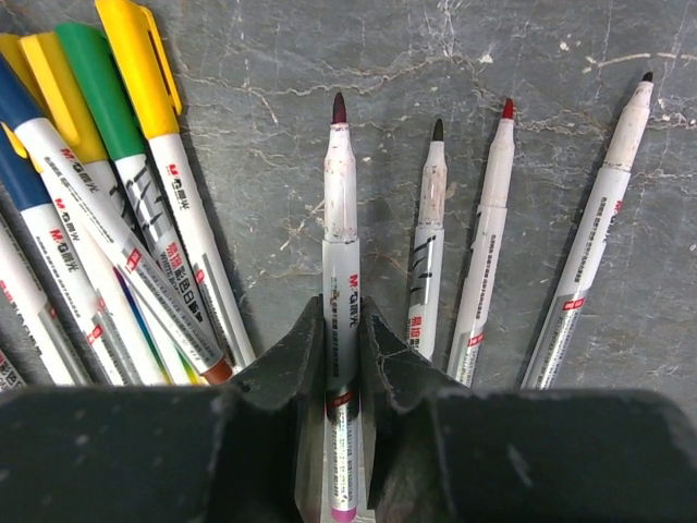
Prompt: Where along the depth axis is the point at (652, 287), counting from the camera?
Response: 16.1 cm

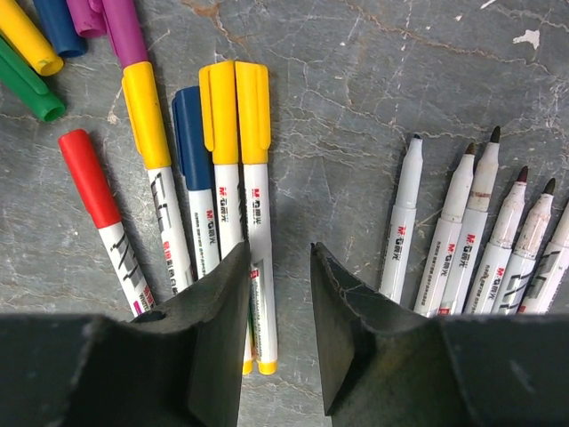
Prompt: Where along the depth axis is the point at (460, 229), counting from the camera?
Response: 15.0 cm

